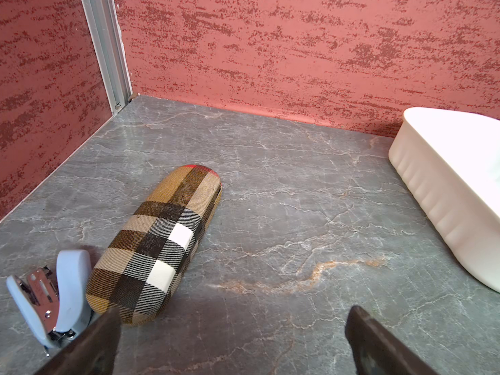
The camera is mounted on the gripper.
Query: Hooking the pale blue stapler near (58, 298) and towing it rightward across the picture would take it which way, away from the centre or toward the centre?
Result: toward the centre
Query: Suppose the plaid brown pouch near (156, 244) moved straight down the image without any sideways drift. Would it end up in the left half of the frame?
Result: yes
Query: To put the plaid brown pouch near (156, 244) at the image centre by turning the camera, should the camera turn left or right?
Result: left
